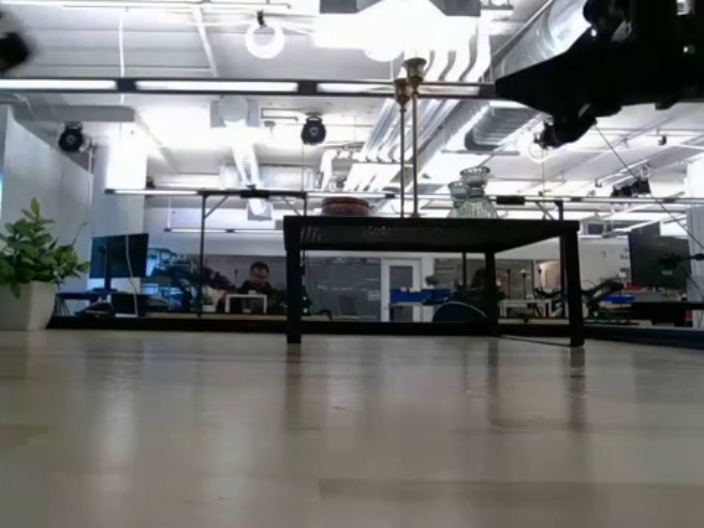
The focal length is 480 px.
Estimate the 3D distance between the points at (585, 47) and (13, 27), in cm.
43.8
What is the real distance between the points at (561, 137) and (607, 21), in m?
0.108
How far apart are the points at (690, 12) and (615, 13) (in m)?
0.064
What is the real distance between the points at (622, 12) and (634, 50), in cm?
9.8
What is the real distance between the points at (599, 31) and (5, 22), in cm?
49.5
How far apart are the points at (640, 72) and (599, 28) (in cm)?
11.5
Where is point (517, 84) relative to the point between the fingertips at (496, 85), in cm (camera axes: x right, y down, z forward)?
1.3, 0.3, -1.3
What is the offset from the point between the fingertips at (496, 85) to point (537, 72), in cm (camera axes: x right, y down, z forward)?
2.7, -0.4, -2.1
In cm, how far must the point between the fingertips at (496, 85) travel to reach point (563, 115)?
6.8
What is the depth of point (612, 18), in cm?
41.5
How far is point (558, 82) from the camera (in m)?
0.410
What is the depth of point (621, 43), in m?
0.363
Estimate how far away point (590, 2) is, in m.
0.436
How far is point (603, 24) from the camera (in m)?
0.429
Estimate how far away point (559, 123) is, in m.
0.503
